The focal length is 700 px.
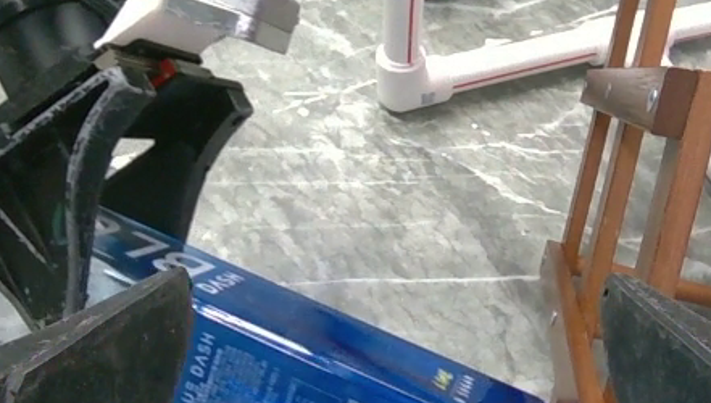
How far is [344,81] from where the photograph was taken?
523mm

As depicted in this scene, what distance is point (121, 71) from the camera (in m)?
0.268

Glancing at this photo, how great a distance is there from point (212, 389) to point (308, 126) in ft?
0.803

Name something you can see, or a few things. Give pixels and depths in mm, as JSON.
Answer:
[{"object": "rack", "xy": [690, 129], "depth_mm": 186}]

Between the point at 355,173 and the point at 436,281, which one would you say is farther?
the point at 355,173

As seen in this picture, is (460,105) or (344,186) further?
(460,105)

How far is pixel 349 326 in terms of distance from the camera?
309mm

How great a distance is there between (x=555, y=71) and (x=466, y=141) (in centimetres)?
10.2

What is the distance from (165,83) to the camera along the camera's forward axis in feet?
1.018

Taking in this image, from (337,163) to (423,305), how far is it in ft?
0.395

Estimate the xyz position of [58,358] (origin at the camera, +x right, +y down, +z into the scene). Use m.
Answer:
(-0.041, 0.022, 0.100)

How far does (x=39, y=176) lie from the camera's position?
0.289 m

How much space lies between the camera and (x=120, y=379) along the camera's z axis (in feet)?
0.390

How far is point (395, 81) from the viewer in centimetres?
46.8

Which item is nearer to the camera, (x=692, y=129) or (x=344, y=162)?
(x=692, y=129)

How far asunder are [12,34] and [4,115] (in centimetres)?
4.3

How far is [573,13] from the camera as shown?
56.7cm

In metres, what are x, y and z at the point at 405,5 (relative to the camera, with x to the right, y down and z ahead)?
(0.031, -0.118, 0.421)
